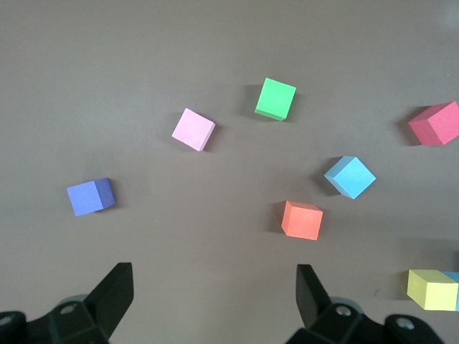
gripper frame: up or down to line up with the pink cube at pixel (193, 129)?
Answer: Up
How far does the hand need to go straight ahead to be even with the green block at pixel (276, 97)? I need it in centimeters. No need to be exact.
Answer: 38 centimeters
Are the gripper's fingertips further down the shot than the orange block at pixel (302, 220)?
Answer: Yes
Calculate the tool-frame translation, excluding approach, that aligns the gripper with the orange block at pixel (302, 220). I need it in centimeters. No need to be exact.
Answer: Right: 15 centimeters; down: 6 centimeters
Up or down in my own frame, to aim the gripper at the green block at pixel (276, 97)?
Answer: Up
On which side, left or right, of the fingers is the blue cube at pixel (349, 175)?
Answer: Right
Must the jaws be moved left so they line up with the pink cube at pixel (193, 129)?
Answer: Yes
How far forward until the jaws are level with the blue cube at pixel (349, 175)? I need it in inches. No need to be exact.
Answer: 15 inches
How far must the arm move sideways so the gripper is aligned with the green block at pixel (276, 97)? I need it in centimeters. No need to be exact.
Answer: Right: 9 centimeters
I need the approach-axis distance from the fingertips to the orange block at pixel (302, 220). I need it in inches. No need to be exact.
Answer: 15 inches
